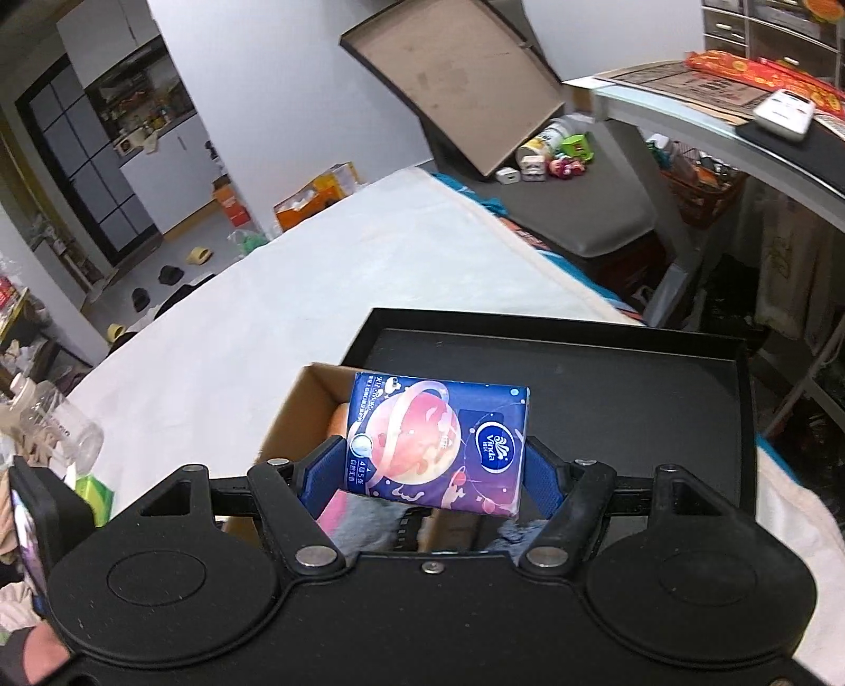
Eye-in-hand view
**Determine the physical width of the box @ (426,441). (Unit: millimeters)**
42 mm wide.

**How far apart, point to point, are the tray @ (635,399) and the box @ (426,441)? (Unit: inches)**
That's roughly 11 in.

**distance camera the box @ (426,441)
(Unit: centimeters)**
I'd say 12 cm.

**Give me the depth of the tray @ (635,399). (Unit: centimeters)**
The tray @ (635,399) sits about 33 cm away.

